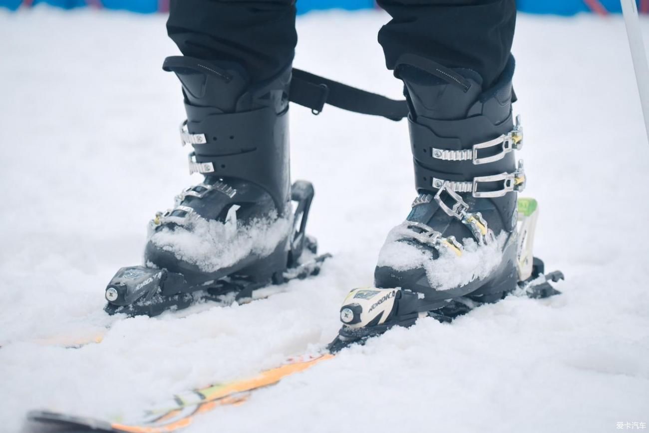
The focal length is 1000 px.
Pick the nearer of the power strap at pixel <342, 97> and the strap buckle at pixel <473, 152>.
The strap buckle.
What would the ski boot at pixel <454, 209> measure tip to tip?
Around 0.3 meters long.
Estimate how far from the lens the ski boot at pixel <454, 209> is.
The camera is 1.3 meters from the ski boot at pixel <454, 209>.
